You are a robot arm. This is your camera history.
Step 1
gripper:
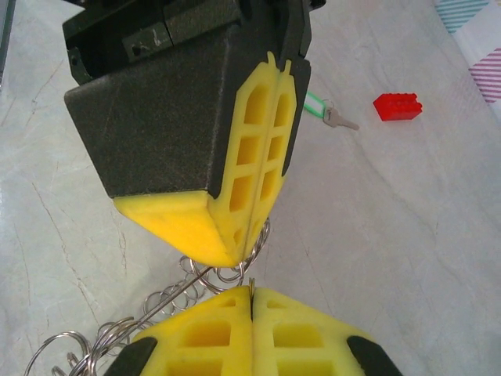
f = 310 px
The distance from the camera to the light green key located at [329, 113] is 14.9 inches.
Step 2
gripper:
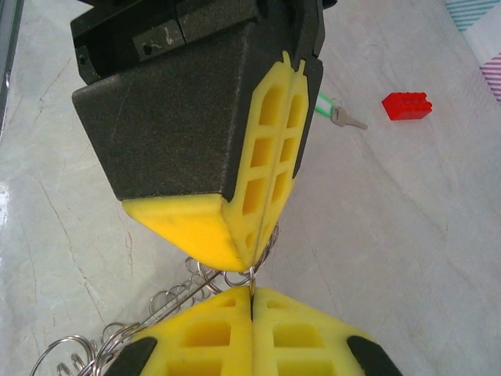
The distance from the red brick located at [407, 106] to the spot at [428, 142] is 2.4 inches.
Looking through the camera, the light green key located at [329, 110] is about 14.5 inches away.
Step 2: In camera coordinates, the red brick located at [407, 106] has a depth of 15.8 inches.
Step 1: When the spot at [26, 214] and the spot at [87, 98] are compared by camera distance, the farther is the spot at [26, 214].
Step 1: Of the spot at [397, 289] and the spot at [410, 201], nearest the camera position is the spot at [397, 289].
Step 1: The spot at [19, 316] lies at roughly 7.7 inches from the camera.
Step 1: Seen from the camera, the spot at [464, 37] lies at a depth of 23.5 inches.
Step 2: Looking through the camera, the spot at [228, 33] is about 2.5 inches away.
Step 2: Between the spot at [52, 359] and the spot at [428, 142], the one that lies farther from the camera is the spot at [428, 142].
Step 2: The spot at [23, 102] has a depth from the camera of 9.7 inches.
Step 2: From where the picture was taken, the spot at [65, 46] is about 11.1 inches away.
